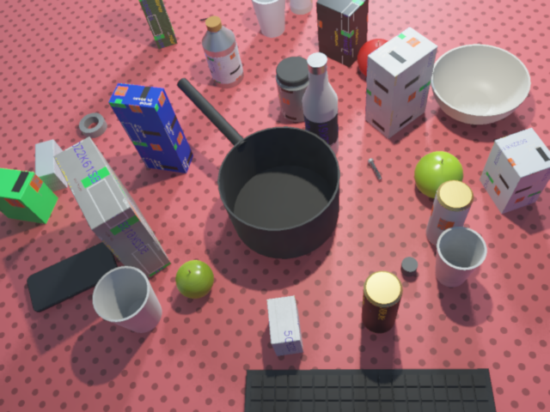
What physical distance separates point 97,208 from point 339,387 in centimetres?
43.9

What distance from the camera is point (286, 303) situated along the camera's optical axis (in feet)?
2.588

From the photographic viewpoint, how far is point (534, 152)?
0.813 meters

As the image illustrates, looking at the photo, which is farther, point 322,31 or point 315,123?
point 322,31

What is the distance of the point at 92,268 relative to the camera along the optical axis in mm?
929

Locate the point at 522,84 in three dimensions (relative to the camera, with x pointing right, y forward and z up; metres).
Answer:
(0.453, 0.961, 0.222)

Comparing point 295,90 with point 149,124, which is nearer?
point 149,124

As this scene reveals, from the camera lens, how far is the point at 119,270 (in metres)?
0.817

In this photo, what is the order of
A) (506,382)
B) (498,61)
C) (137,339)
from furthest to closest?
(498,61)
(137,339)
(506,382)

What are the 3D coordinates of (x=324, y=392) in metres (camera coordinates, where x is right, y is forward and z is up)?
(0.072, 0.771, -0.274)

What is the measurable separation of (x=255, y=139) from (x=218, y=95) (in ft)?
0.793

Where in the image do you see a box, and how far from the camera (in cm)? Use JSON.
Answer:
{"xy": [516, 170], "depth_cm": 80.1}

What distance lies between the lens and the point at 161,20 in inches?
44.65

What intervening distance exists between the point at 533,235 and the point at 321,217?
1.177 ft

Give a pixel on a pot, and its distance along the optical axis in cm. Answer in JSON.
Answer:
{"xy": [276, 185], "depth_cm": 97.3}

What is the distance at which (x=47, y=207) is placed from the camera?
0.994 meters

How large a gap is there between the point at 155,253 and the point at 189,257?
7.4 cm

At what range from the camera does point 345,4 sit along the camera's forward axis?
1001 mm

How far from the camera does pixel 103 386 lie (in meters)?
0.831
